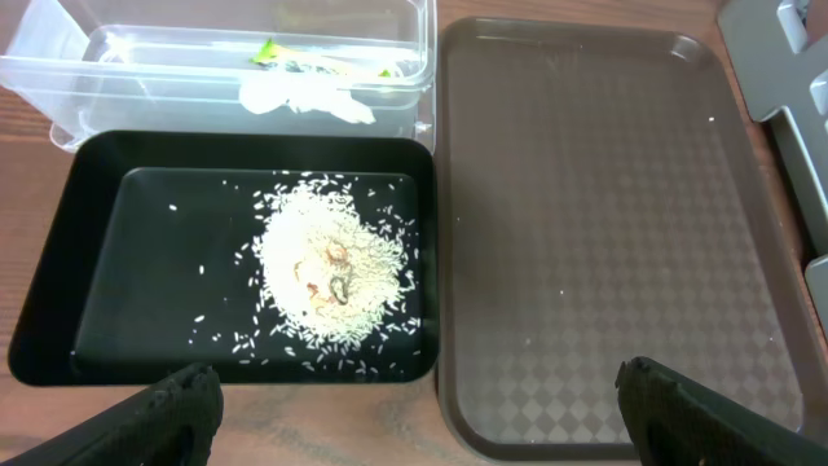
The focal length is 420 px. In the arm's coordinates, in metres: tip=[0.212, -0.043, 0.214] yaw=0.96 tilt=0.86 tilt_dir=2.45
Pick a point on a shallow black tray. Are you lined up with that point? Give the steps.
Shallow black tray: pixel (122, 293)
Where the gripper would land if lowered vertically: (384, 403)
Error right in the image: about -0.201 m
Error up in the image: about 0.073 m
Image right, in the arm's axes = (cos(yaw), sin(yaw)) = (cos(0.96), sin(0.96)) = (0.574, 0.819)
Image up, in the arm's axes = (-sin(yaw), cos(yaw)) = (-0.819, 0.574)
Move = error right * image right + error up * image up = -0.201 * (0.574, 0.819) + 0.073 * (-0.819, 0.574) = (-0.175, -0.123) m
New position = tip + move = (0.212, -0.043) + (-0.175, -0.123) = (0.037, -0.166) m
Length of the move = sqrt((-0.175)^2 + (-0.123)^2) = 0.214 m
Lined up (within 0.02 m)? 0.214 >= 0.02, so no
